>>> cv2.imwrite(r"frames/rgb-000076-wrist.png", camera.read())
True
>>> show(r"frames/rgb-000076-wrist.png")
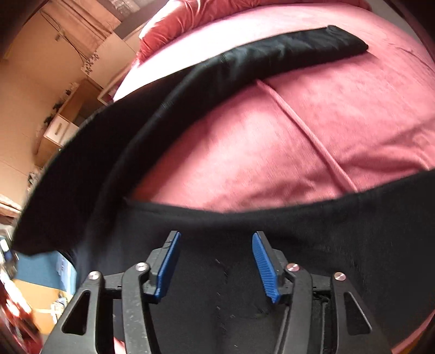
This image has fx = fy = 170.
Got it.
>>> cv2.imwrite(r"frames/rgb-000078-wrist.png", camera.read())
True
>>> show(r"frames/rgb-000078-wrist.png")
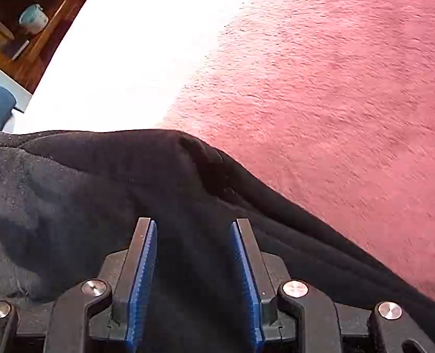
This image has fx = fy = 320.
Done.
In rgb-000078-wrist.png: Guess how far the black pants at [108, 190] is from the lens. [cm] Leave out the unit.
21.1

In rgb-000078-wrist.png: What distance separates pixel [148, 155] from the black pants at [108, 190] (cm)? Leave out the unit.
3.7

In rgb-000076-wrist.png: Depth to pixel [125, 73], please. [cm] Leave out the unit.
117.1

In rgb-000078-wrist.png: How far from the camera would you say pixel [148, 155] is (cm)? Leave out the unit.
20.9

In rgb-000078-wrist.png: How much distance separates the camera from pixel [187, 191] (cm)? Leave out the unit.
19.3

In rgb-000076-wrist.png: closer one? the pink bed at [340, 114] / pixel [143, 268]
pixel [143, 268]

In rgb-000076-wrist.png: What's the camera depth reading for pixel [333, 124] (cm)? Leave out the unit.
18.1

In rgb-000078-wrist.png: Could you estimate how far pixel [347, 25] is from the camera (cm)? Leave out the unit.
21.8

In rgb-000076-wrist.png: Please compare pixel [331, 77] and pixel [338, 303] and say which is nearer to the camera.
pixel [338, 303]

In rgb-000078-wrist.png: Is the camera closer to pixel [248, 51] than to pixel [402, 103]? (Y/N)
N

